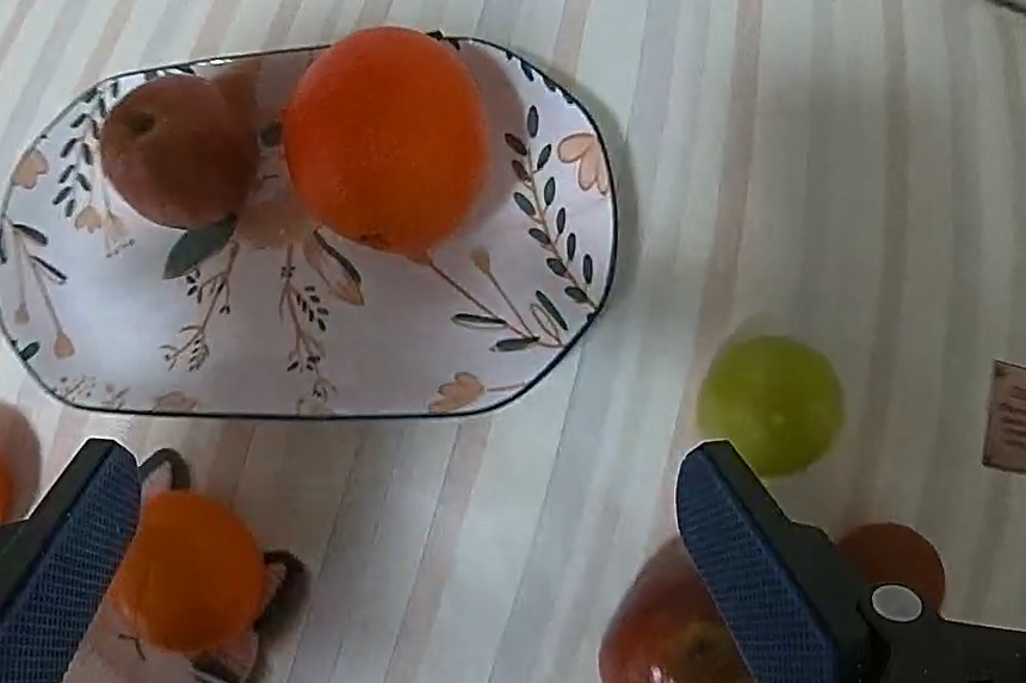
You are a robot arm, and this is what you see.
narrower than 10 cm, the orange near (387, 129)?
Yes.

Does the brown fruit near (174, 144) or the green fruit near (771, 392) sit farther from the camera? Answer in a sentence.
Of the pair the brown fruit near (174, 144) and the green fruit near (771, 392), the one farther out is the brown fruit.

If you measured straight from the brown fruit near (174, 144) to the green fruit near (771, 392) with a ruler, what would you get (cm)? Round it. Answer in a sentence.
As the crow flies, the brown fruit near (174, 144) to the green fruit near (771, 392) is 23 cm.

